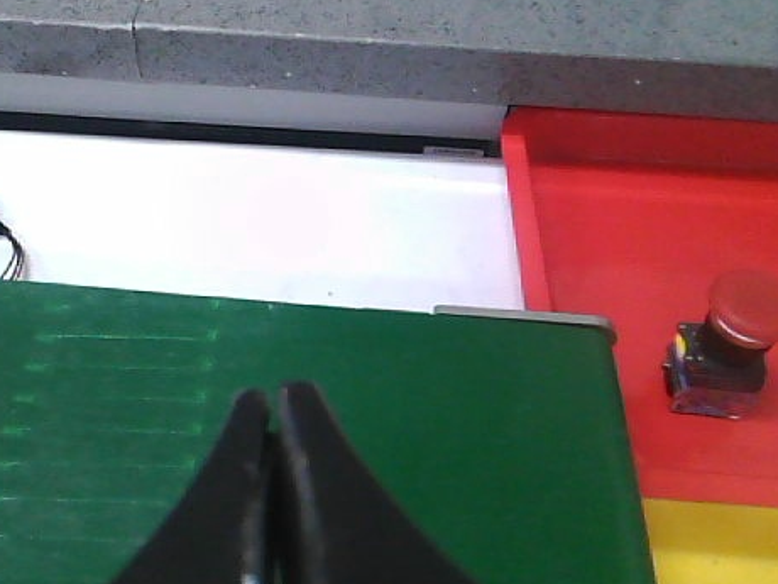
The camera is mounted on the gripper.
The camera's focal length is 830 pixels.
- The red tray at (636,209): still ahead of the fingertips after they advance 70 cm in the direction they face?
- No.
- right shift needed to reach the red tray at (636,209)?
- Yes.
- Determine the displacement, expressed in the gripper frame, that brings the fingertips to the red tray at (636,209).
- Right 21.7 cm / down 9.3 cm / forward 36.4 cm.
